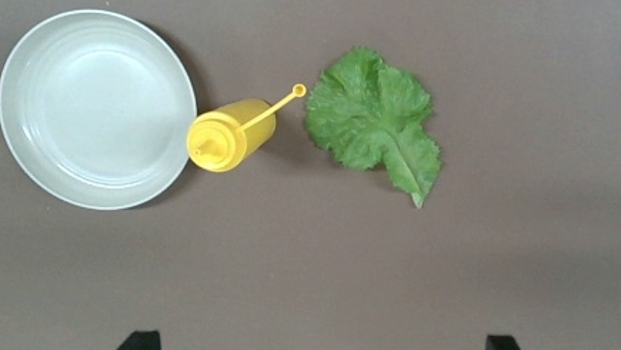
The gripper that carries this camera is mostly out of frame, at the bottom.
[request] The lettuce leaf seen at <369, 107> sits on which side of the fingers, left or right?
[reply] right
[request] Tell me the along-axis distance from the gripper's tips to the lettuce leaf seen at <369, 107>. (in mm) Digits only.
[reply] 393
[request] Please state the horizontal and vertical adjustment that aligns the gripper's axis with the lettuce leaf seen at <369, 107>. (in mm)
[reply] 19 to the right / 53 up
